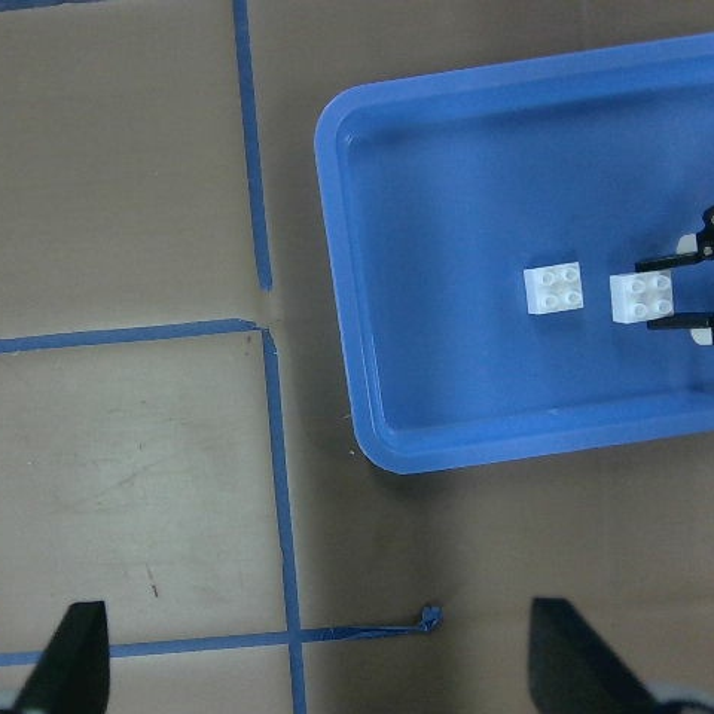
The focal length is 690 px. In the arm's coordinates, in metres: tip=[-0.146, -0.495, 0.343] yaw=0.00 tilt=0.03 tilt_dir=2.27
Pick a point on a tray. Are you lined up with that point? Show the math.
Tray: pixel (458, 194)
Where the gripper would land: (293, 395)
Offset right in the image ≈ 0.120 m
Offset up in the image ≈ 0.146 m
Image right, in the arm's axes = (cos(yaw), sin(yaw)) = (cos(0.00), sin(0.00)) = (1.000, 0.000)
Image up, in the arm's axes = (-sin(yaw), cos(yaw)) = (0.000, 1.000)
Move = offset right * image right + offset up * image up = 0.120 * (1.000, 0.000) + 0.146 * (0.000, 1.000) = (0.120, 0.146) m
Goal = tip + move = (-0.146, -0.495) + (0.120, 0.146) = (-0.026, -0.349) m
Distance to move = sqrt(0.120^2 + 0.146^2) = 0.189 m
Lined up (within 0.02 m)? 0.189 >= 0.02, so no
